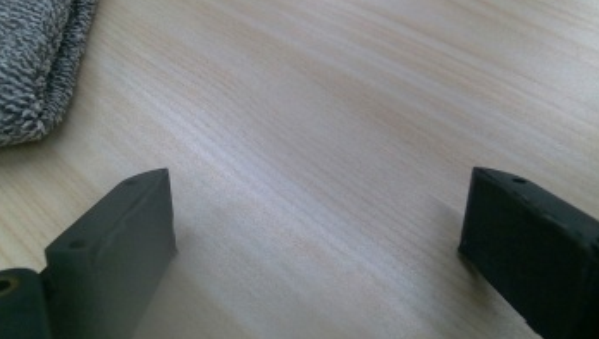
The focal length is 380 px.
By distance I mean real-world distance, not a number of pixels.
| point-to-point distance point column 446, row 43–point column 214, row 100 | 3.5 inches |
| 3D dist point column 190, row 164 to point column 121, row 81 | 1.7 inches |
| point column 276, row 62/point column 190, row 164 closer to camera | Point column 190, row 164 |
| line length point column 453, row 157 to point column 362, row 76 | 1.6 inches |
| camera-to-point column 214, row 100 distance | 4.9 inches |
